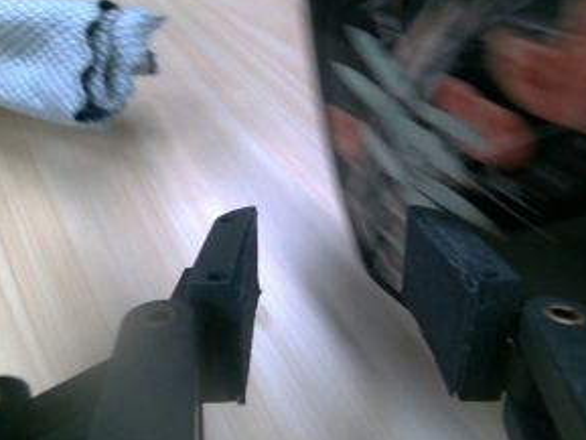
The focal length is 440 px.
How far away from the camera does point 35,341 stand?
14.2cm

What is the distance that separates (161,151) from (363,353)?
0.117 meters

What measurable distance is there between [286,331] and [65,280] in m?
0.080

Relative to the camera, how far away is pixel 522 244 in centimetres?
8.1

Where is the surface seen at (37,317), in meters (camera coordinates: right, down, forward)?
(-0.085, 0.033, 0.147)

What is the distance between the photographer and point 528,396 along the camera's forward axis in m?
0.068

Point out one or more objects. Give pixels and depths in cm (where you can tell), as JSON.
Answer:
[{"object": "tray", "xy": [495, 96]}, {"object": "cloth", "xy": [37, 41], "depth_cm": 14.7}]

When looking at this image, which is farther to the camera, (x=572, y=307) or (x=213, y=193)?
(x=213, y=193)

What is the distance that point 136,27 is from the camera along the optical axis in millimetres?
144

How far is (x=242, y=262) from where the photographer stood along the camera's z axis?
0.082 metres

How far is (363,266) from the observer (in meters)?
0.153

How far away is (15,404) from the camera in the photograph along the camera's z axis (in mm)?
56

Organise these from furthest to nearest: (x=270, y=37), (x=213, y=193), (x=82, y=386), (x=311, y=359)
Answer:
1. (x=270, y=37)
2. (x=213, y=193)
3. (x=311, y=359)
4. (x=82, y=386)

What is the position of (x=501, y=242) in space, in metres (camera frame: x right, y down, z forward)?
(0.040, 0.004, 0.084)

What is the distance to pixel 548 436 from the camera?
0.063m

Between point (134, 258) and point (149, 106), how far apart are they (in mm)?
81

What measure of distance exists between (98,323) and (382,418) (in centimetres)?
9.4
